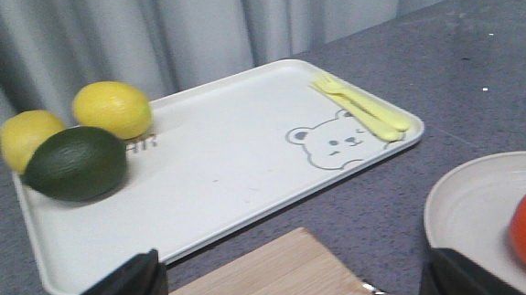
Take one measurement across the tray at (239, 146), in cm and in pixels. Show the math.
Physical size ≈ 34.4 cm
Edge pixels: (32, 245), (328, 100)
Size in pixels = sqrt((328 - 32)^2 + (245 - 100)^2) = 330 px
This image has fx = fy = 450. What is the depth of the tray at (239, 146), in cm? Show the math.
Depth = focal length * physical size / size in pixels = 450 * 34.4 / 330 = 46.9 cm
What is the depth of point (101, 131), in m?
0.411
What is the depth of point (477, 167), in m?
0.384
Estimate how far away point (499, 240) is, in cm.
34.3
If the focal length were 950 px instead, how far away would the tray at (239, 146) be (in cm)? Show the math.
Depth = focal length * physical size / size in pixels = 950 * 34.4 / 330 = 99.0 cm
